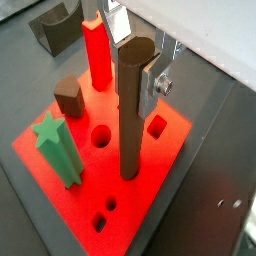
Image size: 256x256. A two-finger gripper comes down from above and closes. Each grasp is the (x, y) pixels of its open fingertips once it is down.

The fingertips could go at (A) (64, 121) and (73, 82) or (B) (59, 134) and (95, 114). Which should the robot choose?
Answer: A

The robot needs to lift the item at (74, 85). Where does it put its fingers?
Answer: [[53, 110], [88, 93]]

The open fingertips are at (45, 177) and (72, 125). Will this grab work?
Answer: Yes

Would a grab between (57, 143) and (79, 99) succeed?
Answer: No

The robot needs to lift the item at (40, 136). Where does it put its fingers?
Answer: [[36, 166], [78, 128]]

